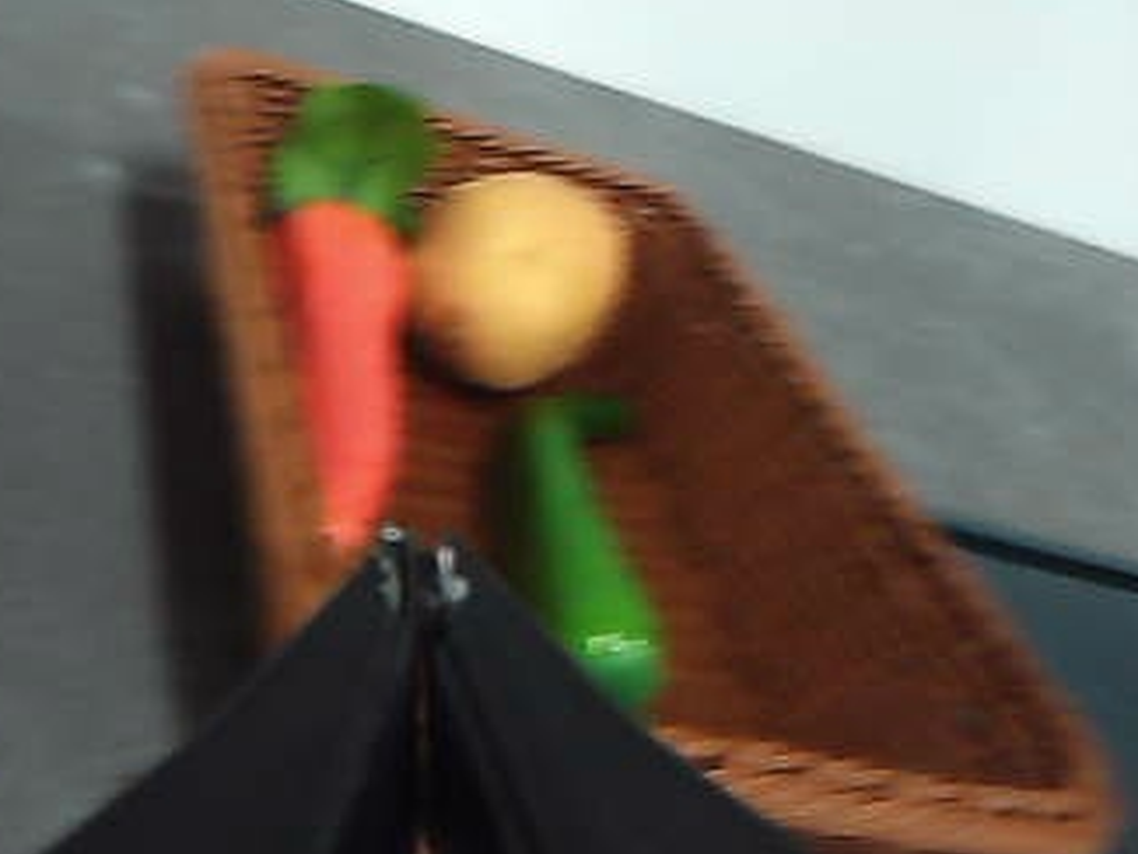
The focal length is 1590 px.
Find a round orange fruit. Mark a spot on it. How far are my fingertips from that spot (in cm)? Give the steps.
Where the fingertips would meet: pixel (421, 589), depth ≈ 13.3 cm
Round orange fruit: pixel (519, 278), depth ≈ 45.9 cm
Ahead = object depth - fingertip depth = 45.9 - 13.3 = 32.6 cm
Right of the fingertips ≈ 2.8 cm
Down from the fingertips ≈ -2.4 cm
Total distance = √(ahead² + right² + down²) = √(32.6² + 2.8² + (-2.4)²) = 32.8 cm
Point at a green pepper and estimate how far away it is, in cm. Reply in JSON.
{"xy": [579, 547], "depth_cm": 37.9}
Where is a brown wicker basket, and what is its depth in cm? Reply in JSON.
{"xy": [817, 771], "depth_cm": 30.9}
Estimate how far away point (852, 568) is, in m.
0.421
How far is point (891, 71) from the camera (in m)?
0.919
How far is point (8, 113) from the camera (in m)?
0.542
